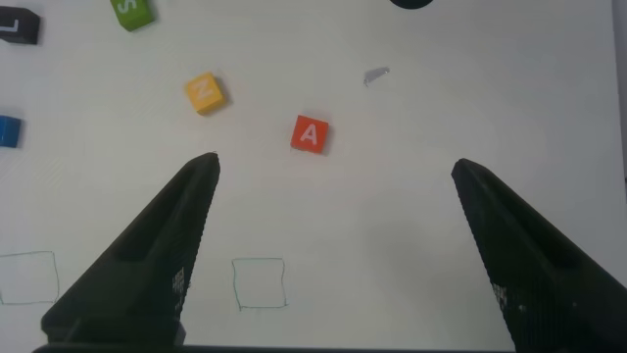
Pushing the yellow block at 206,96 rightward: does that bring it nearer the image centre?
Yes.
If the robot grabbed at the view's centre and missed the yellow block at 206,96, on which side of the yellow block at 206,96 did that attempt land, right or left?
Right.
